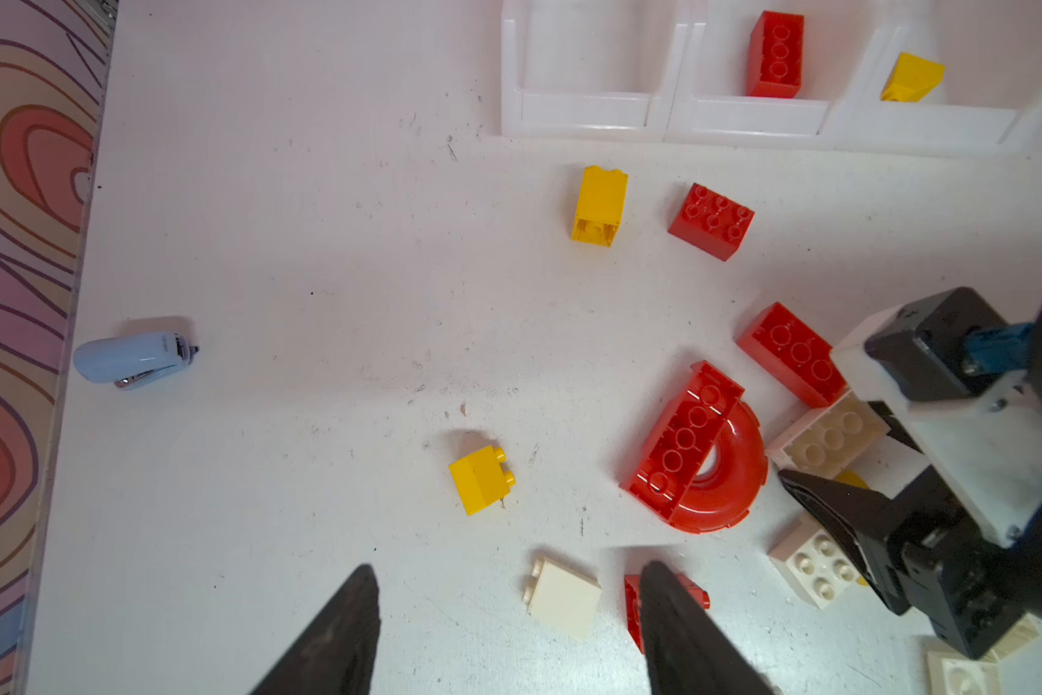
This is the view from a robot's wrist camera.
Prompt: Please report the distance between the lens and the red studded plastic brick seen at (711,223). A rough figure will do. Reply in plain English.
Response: The red studded plastic brick seen at (711,223) sits about 30 centimetres away.

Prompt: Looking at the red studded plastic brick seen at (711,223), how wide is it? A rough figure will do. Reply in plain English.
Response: 5 centimetres wide.

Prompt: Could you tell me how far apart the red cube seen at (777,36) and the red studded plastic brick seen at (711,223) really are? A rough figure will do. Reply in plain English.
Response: ~16 centimetres

